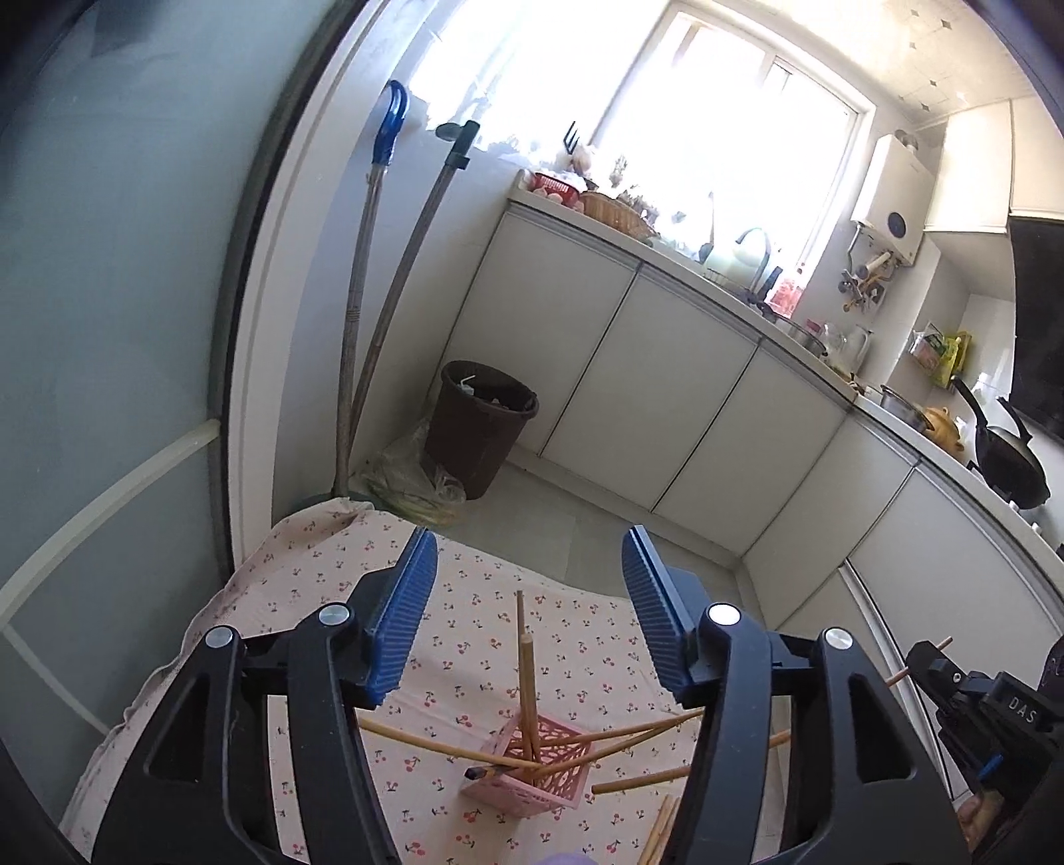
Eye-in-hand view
breadth of the dark brown bin (cm) ... 21.7
3D dist the cherry-print cloth at 456,694 to the dark brown bin at 474,430 (cm) ... 65.8
